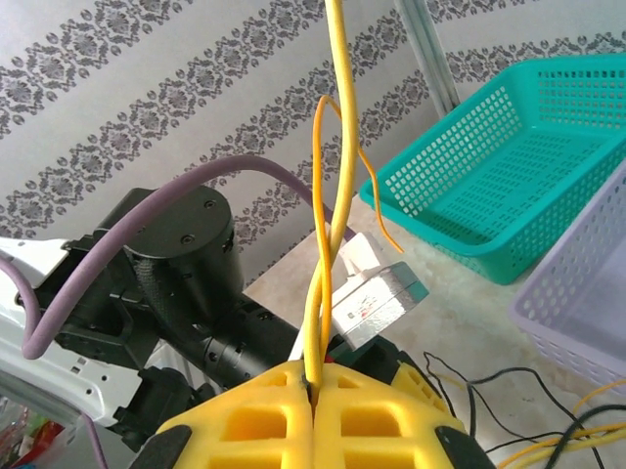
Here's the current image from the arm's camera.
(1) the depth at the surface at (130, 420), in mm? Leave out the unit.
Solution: 409
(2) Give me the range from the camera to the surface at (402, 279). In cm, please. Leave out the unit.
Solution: 19.1
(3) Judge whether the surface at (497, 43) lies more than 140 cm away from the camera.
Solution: no
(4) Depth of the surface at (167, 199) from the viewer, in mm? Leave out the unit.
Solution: 169
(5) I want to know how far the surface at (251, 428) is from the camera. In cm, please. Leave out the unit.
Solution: 7.3
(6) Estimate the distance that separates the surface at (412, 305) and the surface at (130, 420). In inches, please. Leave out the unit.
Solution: 14.6
